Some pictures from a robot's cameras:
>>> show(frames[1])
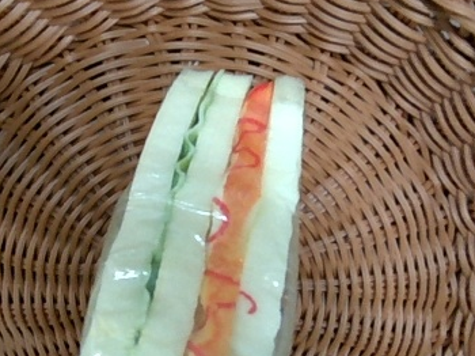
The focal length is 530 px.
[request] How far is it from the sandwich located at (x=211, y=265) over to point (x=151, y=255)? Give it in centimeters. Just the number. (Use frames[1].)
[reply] 1.7
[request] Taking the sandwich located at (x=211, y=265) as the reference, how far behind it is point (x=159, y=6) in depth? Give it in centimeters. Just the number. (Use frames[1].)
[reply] 5.9
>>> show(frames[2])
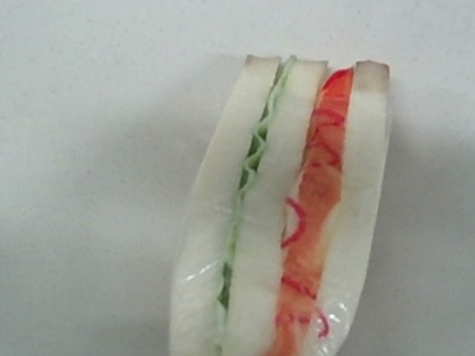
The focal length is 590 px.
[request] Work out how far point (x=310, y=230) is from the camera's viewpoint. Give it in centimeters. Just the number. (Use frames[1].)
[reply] 21.6
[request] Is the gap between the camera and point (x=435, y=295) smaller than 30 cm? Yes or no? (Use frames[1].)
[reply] yes
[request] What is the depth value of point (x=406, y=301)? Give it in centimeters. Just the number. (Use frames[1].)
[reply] 22.3
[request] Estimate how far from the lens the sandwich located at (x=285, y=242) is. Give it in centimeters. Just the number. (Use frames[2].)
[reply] 15.4
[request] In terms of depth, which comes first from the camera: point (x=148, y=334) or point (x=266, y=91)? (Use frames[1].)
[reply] point (x=148, y=334)
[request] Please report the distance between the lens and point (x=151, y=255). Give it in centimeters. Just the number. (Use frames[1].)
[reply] 14.3
